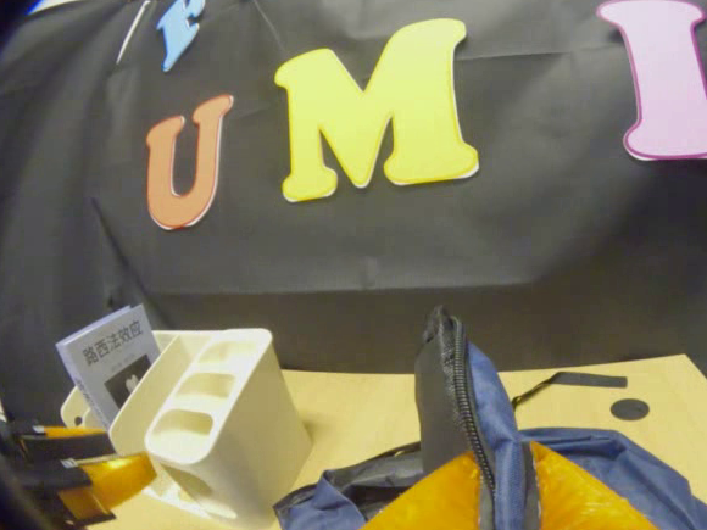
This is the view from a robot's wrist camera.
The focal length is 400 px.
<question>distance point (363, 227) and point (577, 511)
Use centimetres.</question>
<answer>I'd say 58.7 centimetres.</answer>
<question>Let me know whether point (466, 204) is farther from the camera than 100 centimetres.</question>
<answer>no</answer>
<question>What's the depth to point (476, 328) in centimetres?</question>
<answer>Roughly 59.3 centimetres.</answer>
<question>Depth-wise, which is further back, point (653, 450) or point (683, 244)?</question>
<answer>Point (683, 244) is farther.</answer>
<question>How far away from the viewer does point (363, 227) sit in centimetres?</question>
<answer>That's 64.0 centimetres.</answer>
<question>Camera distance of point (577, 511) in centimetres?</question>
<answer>Around 7.2 centimetres.</answer>
